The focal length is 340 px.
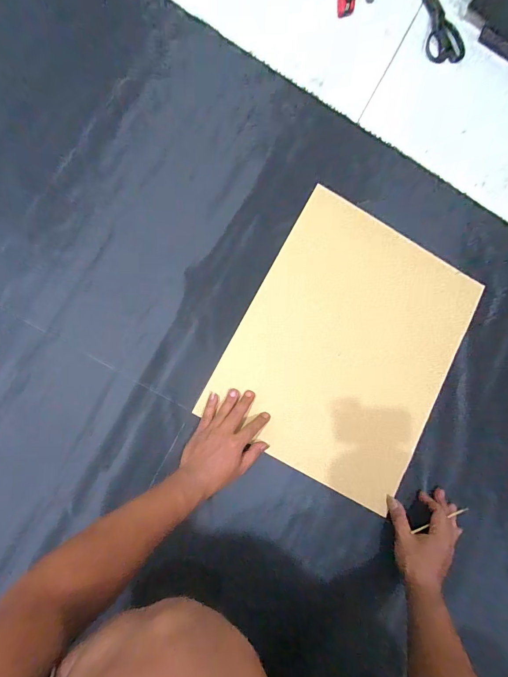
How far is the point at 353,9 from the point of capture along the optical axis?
0.754m

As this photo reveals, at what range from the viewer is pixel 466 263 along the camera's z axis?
70.9 centimetres

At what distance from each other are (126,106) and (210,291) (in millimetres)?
330

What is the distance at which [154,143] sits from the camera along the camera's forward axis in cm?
61.0

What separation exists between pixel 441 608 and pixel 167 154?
78.5 cm

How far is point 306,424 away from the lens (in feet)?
1.775

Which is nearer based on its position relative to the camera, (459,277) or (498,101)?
(459,277)

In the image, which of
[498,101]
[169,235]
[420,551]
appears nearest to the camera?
[420,551]

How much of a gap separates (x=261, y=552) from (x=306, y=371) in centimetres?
29.4

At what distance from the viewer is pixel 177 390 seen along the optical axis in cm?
50.3

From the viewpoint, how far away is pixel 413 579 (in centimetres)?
42.9

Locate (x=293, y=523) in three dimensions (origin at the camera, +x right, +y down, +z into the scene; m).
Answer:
(0.060, 0.293, 0.484)

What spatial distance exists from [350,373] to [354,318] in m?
0.092

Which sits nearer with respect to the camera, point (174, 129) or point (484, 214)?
point (174, 129)

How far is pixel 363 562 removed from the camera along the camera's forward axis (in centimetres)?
48.5

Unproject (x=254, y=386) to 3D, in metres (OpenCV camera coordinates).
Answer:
(-0.002, 0.086, 0.539)

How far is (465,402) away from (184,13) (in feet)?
2.670

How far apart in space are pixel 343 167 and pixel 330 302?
26.7 centimetres

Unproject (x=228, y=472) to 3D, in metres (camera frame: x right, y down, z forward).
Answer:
(-0.036, 0.190, 0.435)

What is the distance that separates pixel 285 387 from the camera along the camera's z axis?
0.550 meters

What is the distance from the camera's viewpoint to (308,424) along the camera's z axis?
0.542 meters

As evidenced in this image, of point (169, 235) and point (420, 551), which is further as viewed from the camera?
point (169, 235)

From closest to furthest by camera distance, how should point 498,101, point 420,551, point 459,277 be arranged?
point 420,551 → point 459,277 → point 498,101
